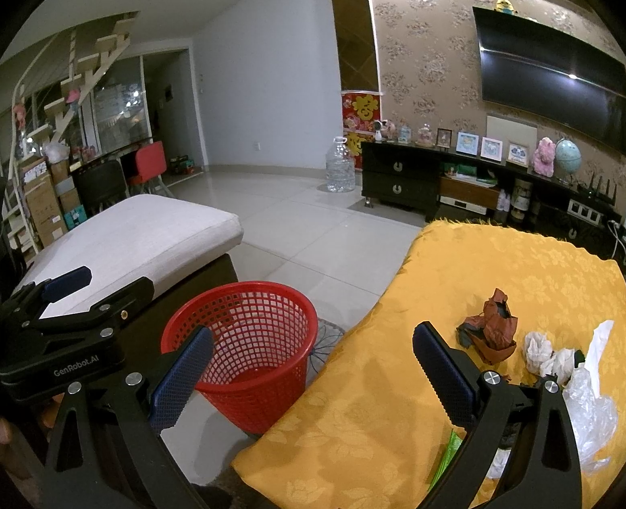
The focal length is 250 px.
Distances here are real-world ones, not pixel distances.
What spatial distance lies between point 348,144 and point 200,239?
5.670 ft

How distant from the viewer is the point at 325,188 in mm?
2022

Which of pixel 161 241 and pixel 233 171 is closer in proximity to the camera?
pixel 161 241

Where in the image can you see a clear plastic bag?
(589, 401)

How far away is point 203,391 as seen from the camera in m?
0.205

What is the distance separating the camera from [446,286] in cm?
34.4

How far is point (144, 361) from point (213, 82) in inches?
132.69

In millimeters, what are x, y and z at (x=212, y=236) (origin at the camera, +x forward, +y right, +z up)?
(548, -235, 42)

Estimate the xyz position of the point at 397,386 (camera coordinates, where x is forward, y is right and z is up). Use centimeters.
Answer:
(22.1, 8.8, -13.6)

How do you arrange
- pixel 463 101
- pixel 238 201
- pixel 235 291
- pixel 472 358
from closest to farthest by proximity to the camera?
pixel 472 358
pixel 235 291
pixel 463 101
pixel 238 201

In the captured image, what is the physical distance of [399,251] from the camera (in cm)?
115.1

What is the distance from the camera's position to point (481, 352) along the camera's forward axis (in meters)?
0.222

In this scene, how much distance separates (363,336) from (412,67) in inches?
72.85

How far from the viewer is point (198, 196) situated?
92.12 inches

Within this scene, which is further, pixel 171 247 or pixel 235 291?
pixel 171 247

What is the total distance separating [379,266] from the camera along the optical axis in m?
1.065

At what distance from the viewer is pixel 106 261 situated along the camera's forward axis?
0.419 meters

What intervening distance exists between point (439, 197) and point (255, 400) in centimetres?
143.1
